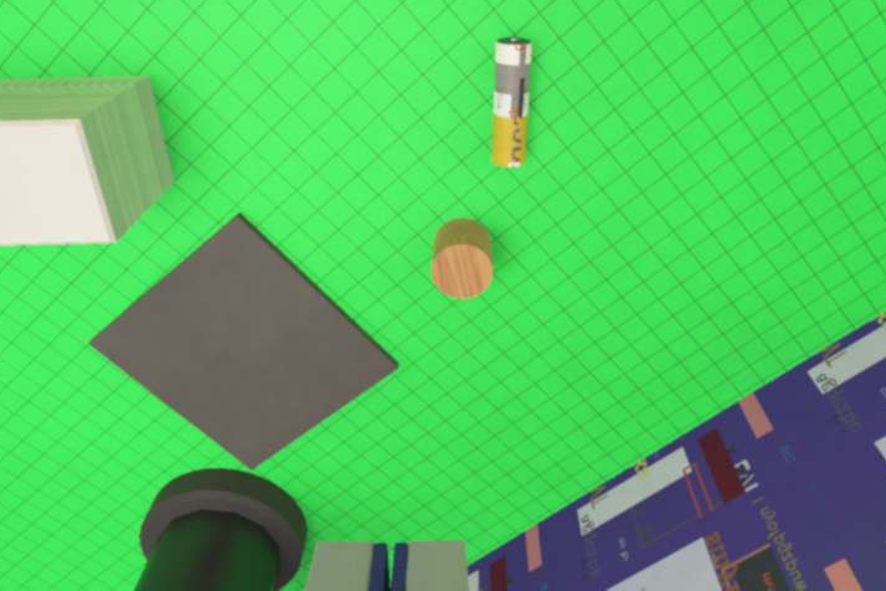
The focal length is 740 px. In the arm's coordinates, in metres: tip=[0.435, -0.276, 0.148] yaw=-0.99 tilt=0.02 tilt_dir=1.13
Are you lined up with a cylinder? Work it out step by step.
Cylinder: at (462, 258)
Going straight down, the gripper lands at: (439, 142)
Offset right in the picture ≈ 0.010 m
Offset up in the picture ≈ -0.043 m
Picture right, in the arm's axes = (cos(yaw), sin(yaw)) = (cos(-0.99), sin(-0.99)) = (0.549, -0.836)
Picture up, in the arm's axes = (-sin(yaw), cos(yaw)) = (0.836, 0.549)
Move = offset right × picture right + offset up × picture up = 0.010 × (0.549, -0.836) + (-0.043) × (0.836, 0.549) = (-0.030, -0.032) m
New position = tip + move = (0.435, -0.276) + (-0.030, -0.032) = (0.405, -0.308) m
Length of the move = √((-0.030)² + (-0.032)²) = 0.044 m
Lined up (within 0.02 m)? 0.044 ≥ 0.02, so no
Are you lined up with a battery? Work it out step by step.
Battery: at (510, 101)
Going straight down, the gripper lands at: (439, 142)
Offset right in the picture ≈ 0.030 m
Offset up in the picture ≈ 0.021 m
Picture right, in the arm's axes = (cos(yaw), sin(yaw)) = (cos(-0.99), sin(-0.99)) = (0.549, -0.836)
Picture up, in the arm's axes = (-sin(yaw), cos(yaw)) = (0.836, 0.549)
Move = offset right × picture right + offset up × picture up = 0.030 × (0.549, -0.836) + 0.021 × (0.836, 0.549) = (0.034, -0.014) m
New position = tip + move = (0.435, -0.276) + (0.034, -0.014) = (0.469, -0.290) m
Length of the move = √(0.034² + (-0.014)²) = 0.037 m
Lined up (within 0.02 m)? 0.037 ≥ 0.02, so no
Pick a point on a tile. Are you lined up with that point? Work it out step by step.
Tile: at (245, 345)
Going straight down, the gripper lands at: (439, 142)
Offset right in the picture ≈ -0.096 m
Offset up in the picture ≈ -0.103 m
Picture right, in the arm's axes = (cos(yaw), sin(yaw)) = (cos(-0.99), sin(-0.99)) = (0.549, -0.836)
Picture up, in the arm's axes = (-sin(yaw), cos(yaw)) = (0.836, 0.549)
Move = offset right × picture right + offset up × picture up = -0.096 × (0.549, -0.836) + (-0.103) × (0.836, 0.549) = (-0.139, 0.024) m
New position = tip + move = (0.435, -0.276) + (-0.139, 0.024) = (0.296, -0.252) m
Length of the move = √((-0.139)² + 0.024²) = 0.141 m
Lined up (within 0.02 m)? 0.141 ≥ 0.02, so no
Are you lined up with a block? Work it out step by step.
Block: at (53, 159)
Going straight down, the gripper lands at: (439, 142)
Offset right in the picture ≈ -0.129 m
Offset up in the picture ≈ 0.013 m (measured in the arm's xy plane; from this camera angle, the point appears below the landing spot)
Picture right, in the arm's axes = (cos(yaw), sin(yaw)) = (cos(-0.99), sin(-0.99)) = (0.549, -0.836)
Picture up, in the arm's axes = (-sin(yaw), cos(yaw)) = (0.836, 0.549)
Move = offset right × picture right + offset up × picture up = -0.129 × (0.549, -0.836) + 0.013 × (0.836, 0.549) = (-0.060, 0.115) m
New position = tip + move = (0.435, -0.276) + (-0.060, 0.115) = (0.375, -0.161) m
Length of the move = √((-0.060)² + 0.115²) = 0.130 m
Lined up (within 0.02 m)? 0.130 ≥ 0.02, so no
